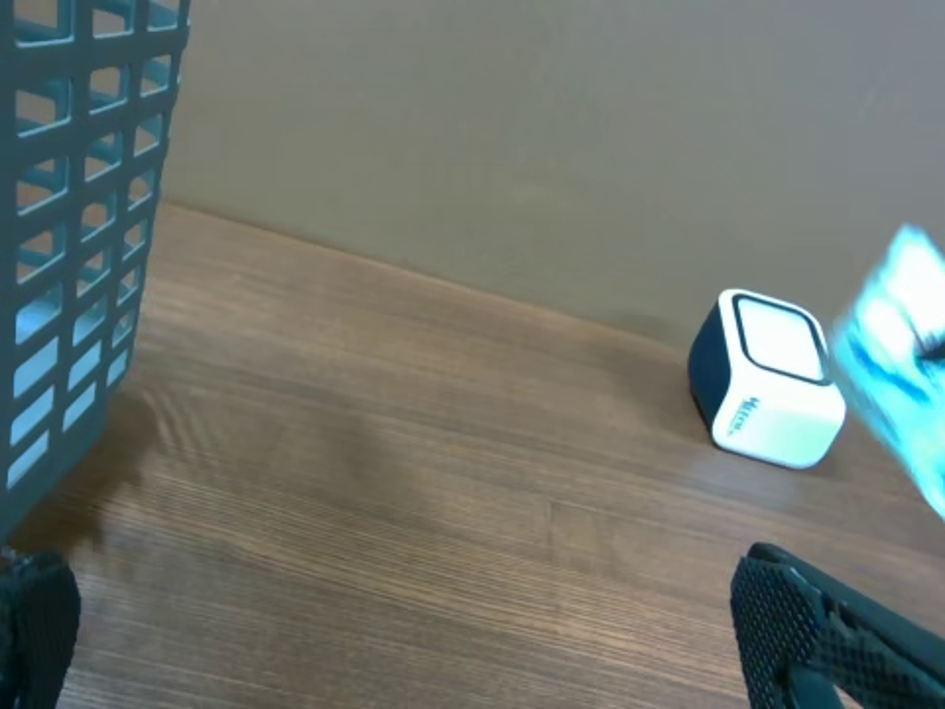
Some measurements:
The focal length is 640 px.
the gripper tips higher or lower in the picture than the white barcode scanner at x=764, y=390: Lower.
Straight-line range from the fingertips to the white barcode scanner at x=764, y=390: 44.2 cm.
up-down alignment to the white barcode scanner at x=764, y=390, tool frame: Down: 15.1 cm.
